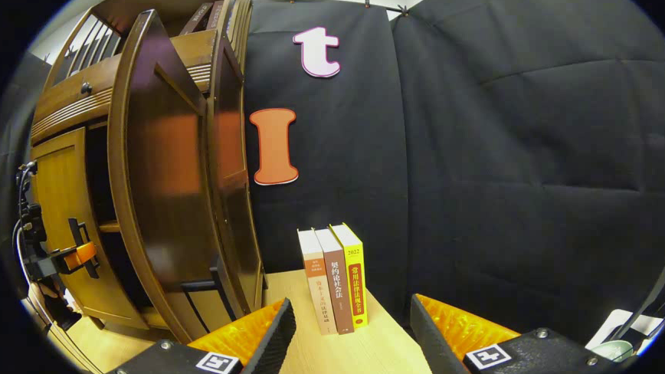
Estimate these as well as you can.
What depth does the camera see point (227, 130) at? Estimated at 0.513 meters.
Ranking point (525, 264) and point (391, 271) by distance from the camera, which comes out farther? Point (391, 271) is farther.
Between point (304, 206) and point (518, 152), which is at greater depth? Point (304, 206) is farther.
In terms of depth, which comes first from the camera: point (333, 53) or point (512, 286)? Point (512, 286) is nearer.
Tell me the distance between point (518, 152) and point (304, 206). Somewhere around 0.834 meters.
